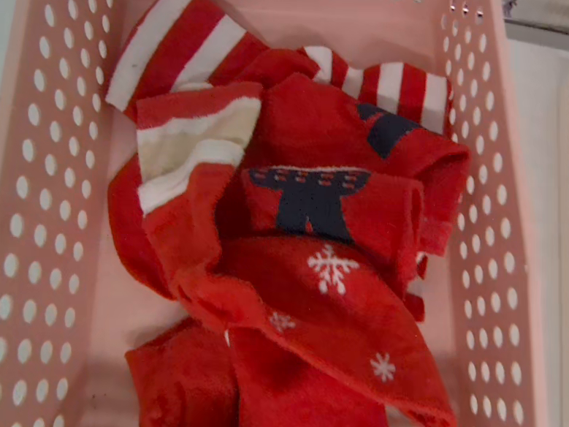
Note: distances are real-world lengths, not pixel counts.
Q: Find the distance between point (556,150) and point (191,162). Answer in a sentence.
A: The distance of point (556,150) from point (191,162) is about 21.9 cm.
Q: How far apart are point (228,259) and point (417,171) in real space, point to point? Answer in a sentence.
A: Point (228,259) and point (417,171) are 9.7 cm apart.
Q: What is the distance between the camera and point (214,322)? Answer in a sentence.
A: Seen from the camera, point (214,322) lies at a depth of 21.3 cm.
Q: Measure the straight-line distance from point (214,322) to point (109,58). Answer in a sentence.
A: The Euclidean distance from point (214,322) to point (109,58) measures 16.6 cm.
